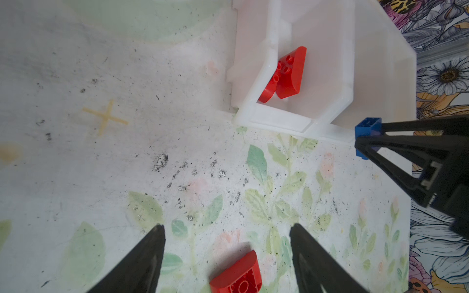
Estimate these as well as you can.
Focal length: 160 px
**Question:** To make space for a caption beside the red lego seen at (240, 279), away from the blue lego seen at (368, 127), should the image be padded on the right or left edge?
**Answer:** left

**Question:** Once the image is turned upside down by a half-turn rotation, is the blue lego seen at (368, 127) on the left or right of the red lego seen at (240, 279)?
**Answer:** left

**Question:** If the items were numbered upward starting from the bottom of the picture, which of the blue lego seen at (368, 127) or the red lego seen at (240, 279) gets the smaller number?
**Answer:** the red lego

